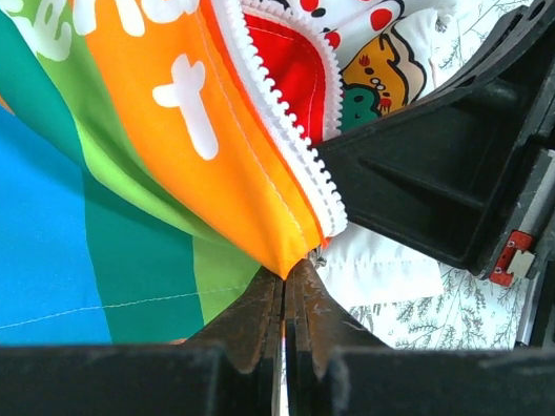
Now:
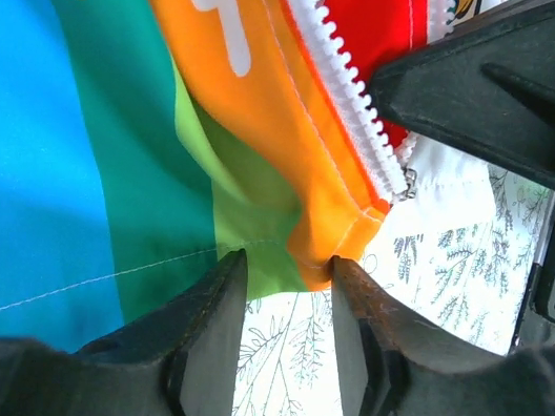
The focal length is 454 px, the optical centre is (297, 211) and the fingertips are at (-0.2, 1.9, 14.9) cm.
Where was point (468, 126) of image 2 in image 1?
[356, 203]
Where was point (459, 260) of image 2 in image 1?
[423, 333]
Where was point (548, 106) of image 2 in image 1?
[414, 187]
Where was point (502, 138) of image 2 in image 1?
[385, 212]
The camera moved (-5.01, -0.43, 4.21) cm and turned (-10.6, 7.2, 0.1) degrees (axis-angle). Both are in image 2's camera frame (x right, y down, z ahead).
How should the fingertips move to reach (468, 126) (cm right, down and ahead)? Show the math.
Match in image 1: (356, 203)
Lens distortion: small
Corrected for the turn = (356, 203) rotated by (10.6, -7.2, -0.1) degrees = (299, 118)
Parallax in x = 299 - 468 = -169 px
Pixels from centre = 299 - 297 = 2 px
Depth = (focal length · move right - pixels from centre · move ahead) / parallax = (454 · (-5.01) - 2 · 4.21) / (-169) = (-2274.54 - 8.42) / (-169) = -2282.96 / (-169) = 13.5 cm
Right of the camera = (x - centre x) · depth / focal length = (468 - 297) · 13.5 / 454 = 5.1 cm
Down from the camera = (y - centre y) · depth / focal length = (126 - 211) · 13.5 / 454 = -2.5 cm
Offset = (right, down, depth) - fingertips = (5.1, -2.5, 13.5) - (-0.2, 1.9, 14.9) = (5.3, -4.4, -1.4) cm
Between the fingers? no
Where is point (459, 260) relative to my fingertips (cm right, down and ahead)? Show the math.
Match in image 1: (423, 333)
Lens distortion: small
Corrected for the turn = (423, 333) rotated by (10.6, -7.2, -0.1) degrees = (360, 244)
Parallax in x = 360 - 459 = -99 px
Pixels from centre = 360 - 297 = 63 px
Depth = (focal length · move right - pixels from centre · move ahead) / parallax = (454 · (-5.01) - 63 · 4.21) / (-99) = (-2274.54 - 265.23) / (-99) = -2539.77 / (-99) = 25.7 cm
Right of the camera = (x - centre x) · depth / focal length = (459 - 297) · 25.7 / 454 = 9.2 cm
Down from the camera = (y - centre y) · depth / focal length = (260 - 211) · 25.7 / 454 = 2.8 cm
Offset = (right, down, depth) - fingertips = (9.2, 2.8, 25.7) - (-0.2, 1.9, 14.9) = (9.4, 0.9, 10.8) cm
Between the fingers? no
